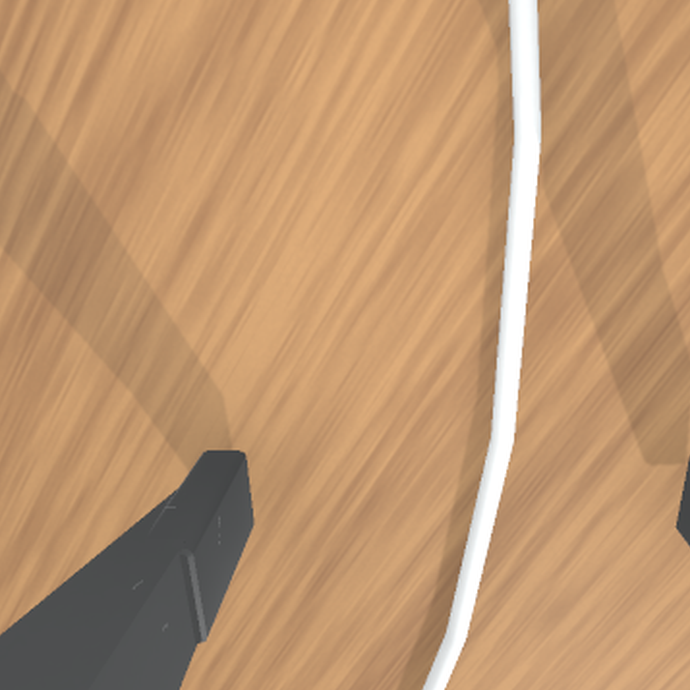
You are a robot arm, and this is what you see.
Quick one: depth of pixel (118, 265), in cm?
about 8.3 cm
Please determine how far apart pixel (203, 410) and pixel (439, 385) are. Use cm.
about 4.0 cm
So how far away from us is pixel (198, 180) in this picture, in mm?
about 78 mm
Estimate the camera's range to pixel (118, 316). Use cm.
about 8.5 cm
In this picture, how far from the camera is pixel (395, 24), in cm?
about 7.0 cm
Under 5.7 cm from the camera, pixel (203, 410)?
nope
